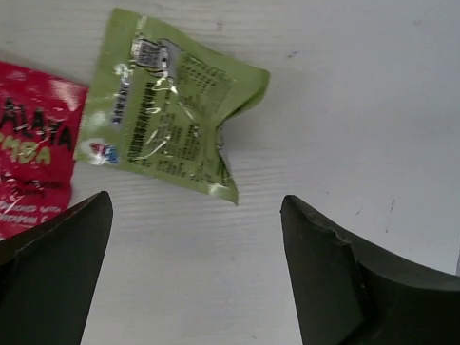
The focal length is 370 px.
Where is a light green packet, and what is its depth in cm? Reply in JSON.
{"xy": [163, 94], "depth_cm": 21.2}
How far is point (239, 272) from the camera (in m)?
0.251
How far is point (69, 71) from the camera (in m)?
0.211
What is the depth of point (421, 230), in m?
0.251
